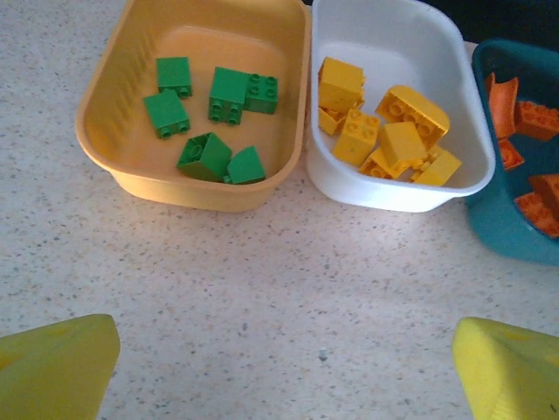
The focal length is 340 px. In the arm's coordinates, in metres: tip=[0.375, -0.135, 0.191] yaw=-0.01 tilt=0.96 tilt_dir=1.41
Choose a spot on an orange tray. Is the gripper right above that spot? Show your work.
Orange tray: pixel (105, 96)
Where the gripper would land: (233, 364)
Offset right in the image ≈ -0.119 m
Offset up in the image ≈ 0.186 m
Image right, in the arm's axes = (cos(yaw), sin(yaw)) = (cos(-0.01), sin(-0.01)) = (1.000, -0.010)
Image up, in the arm's axes = (-sin(yaw), cos(yaw)) = (0.010, 1.000)
Move = offset right × image right + offset up × image up = -0.119 × (1.000, -0.010) + 0.186 × (0.010, 1.000) = (-0.117, 0.187) m
New position = tip + move = (0.375, -0.135) + (-0.117, 0.187) = (0.258, 0.052) m
Distance to move = √((-0.117)² + 0.187²) = 0.221 m
Lined up (within 0.02 m)? 0.221 ≥ 0.02, so no
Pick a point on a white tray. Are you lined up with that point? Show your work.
White tray: pixel (392, 187)
Where the gripper would land: (233, 364)
Offset right in the image ≈ 0.109 m
Offset up in the image ≈ 0.124 m
Image right, in the arm's axes = (cos(yaw), sin(yaw)) = (cos(-0.01), sin(-0.01)) = (1.000, -0.010)
Image up, in the arm's axes = (-sin(yaw), cos(yaw)) = (0.010, 1.000)
Move = offset right × image right + offset up × image up = 0.109 × (1.000, -0.010) + 0.124 × (0.010, 1.000) = (0.110, 0.123) m
New position = tip + move = (0.375, -0.135) + (0.110, 0.123) = (0.485, -0.012) m
Distance to move = √(0.110² + 0.123²) = 0.165 m
Lined up (within 0.02 m)? 0.165 ≥ 0.02, so no
